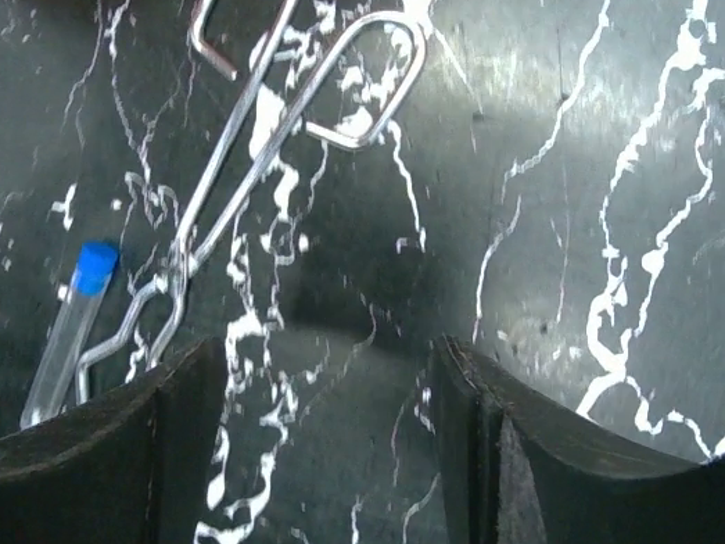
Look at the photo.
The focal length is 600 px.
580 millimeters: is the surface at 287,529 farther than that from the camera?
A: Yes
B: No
B
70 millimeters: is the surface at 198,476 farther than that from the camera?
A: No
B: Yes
B
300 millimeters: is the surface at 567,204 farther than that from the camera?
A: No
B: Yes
A
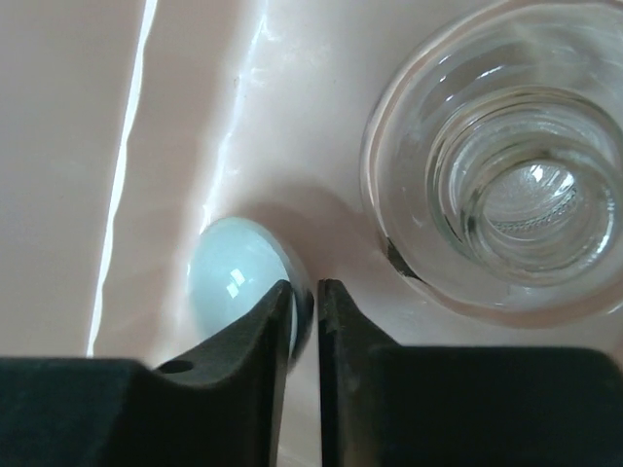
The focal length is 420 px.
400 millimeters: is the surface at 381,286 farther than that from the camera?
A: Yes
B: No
B
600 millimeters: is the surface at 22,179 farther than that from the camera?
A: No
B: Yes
A
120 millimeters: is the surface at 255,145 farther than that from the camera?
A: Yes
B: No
A
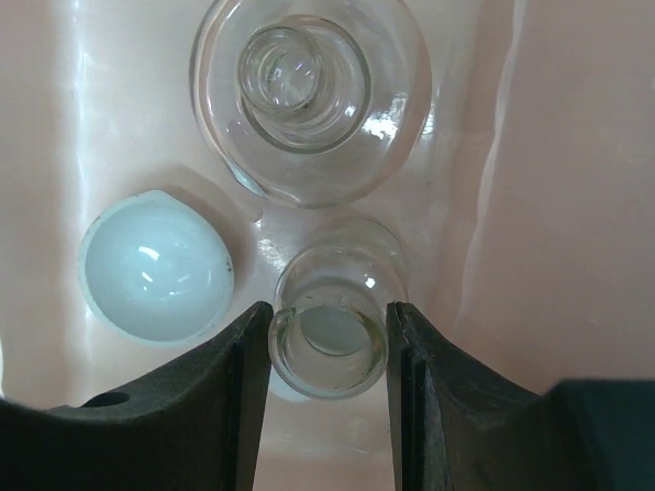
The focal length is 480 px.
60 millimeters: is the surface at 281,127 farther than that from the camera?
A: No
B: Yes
B
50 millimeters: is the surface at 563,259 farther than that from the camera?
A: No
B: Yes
B
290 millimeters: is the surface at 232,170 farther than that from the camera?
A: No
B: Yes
A
